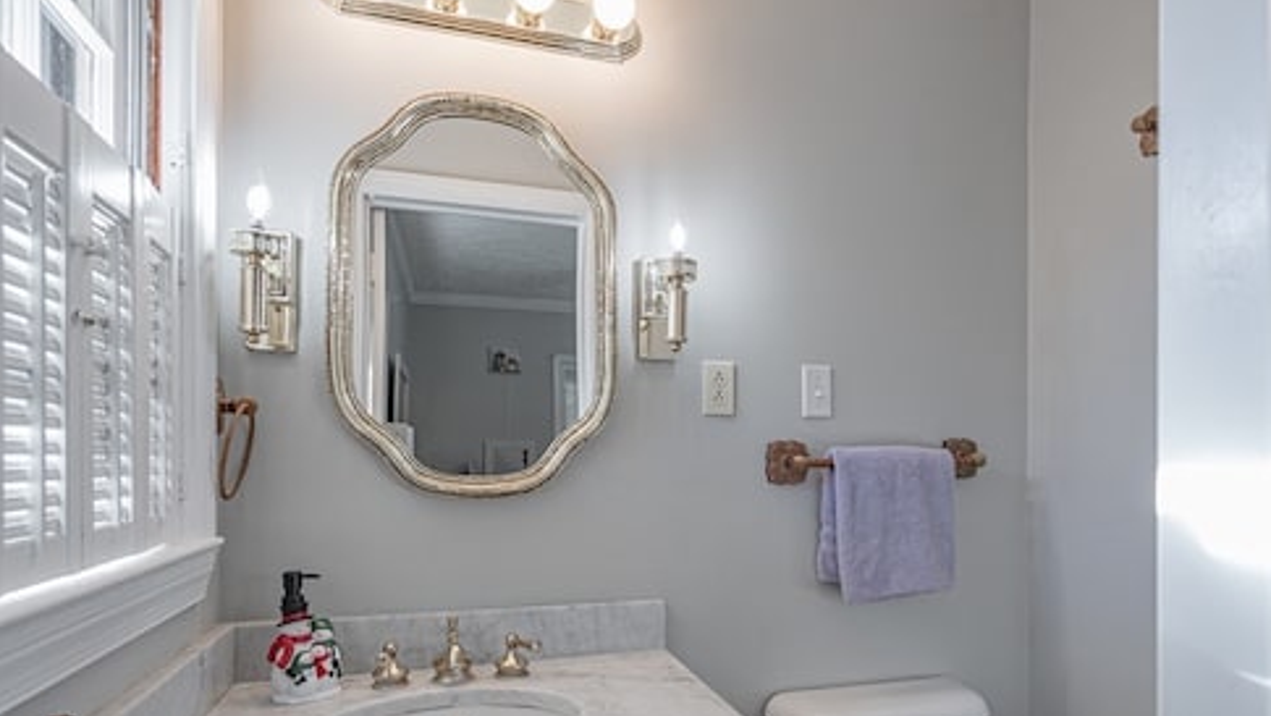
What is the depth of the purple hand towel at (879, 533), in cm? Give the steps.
Edges: (887, 444), (887, 600)
Actual span ≈ 32.7 cm
Span in pixels = 600 − 444 = 156 px
Focal length ≈ 810 px
Depth = focal length × actual span ÷ span in pixels = 810 × 32.7 ÷ 156 = 169.8 cm
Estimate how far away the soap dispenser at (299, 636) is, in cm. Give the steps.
Edges: (292, 569), (309, 699)
Actual span ≈ 20.6 cm
Span in pixels = √((309 − 292)² + (699 − 569)²) = 131 px
Depth = focal length × actual span ÷ span in pixels = 810 × 20.6 ÷ 131 = 127.4 cm
